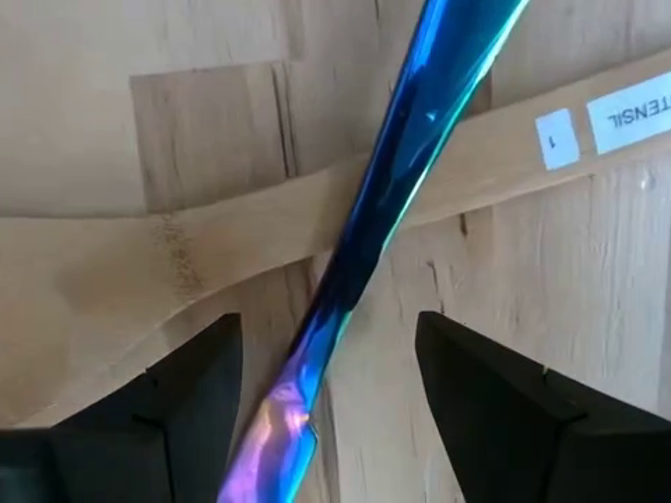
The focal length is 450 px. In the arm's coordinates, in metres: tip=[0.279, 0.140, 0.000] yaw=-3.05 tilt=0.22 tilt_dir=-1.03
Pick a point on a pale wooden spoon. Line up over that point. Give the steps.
Pale wooden spoon: pixel (21, 308)
Spot straight below the gripper: (336, 314)
Offset right in the image ~ -0.092 m
Offset up in the image ~ -0.003 m
Image right, in the arm's axes = (cos(yaw), sin(yaw)) = (cos(-3.05), sin(-3.05)) = (-0.996, -0.091)
Image up, in the arm's axes = (-sin(yaw), cos(yaw)) = (0.091, -0.996)
Move = offset right * image right + offset up * image up = -0.092 * (-0.996, -0.091) + (-0.003) * (0.091, -0.996) = (0.091, 0.011) m
Goal = tip + move = (0.279, 0.140) + (0.091, 0.011) = (0.370, 0.151) m
Distance to move = sqrt(0.091**2 + 0.011**2) = 0.092 m
Lined up before moving (within 0.02 m)? 0.092 >= 0.02, so no
